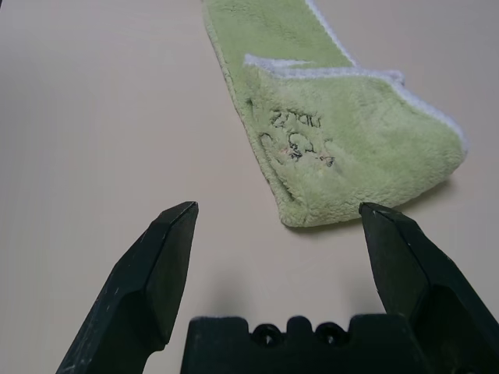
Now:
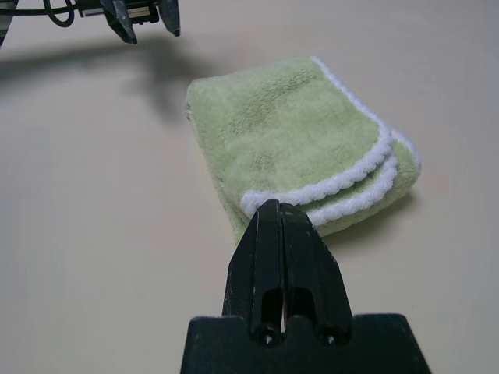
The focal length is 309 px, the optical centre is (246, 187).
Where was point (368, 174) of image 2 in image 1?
moved
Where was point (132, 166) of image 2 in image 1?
[142, 117]
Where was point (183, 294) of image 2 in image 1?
[197, 255]
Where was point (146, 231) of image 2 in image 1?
[159, 189]
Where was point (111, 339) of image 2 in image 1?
hidden
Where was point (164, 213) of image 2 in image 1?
[177, 170]
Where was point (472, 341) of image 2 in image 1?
hidden
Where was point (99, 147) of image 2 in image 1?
[106, 94]
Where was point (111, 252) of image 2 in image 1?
[123, 208]
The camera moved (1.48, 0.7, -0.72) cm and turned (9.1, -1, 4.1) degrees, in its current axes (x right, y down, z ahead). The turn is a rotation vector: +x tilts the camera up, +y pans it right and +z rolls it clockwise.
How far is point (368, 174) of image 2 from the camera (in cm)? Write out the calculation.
Same point in image 1: it moved, so can't triangulate
Estimated depth ≈ 20.6 cm
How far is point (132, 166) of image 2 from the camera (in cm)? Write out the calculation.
Same point in image 1: (142, 117)
Lens distortion: small
Corrected for the turn = (142, 117) rotated by (-9.1, 1, -4.1) degrees = (147, 175)
Shift in x = 147 − 132 = 15 px
Pixels from centre = 147 − 246 = -99 px
Depth = (focal length × move right − pixels from centre × move ahead) ÷ shift = (309 × 1.48 − (-99) × (-0.72)) ÷ 15 = (457.32 − 71.28) ÷ 15 = 386.04 ÷ 15 = 25.7 cm
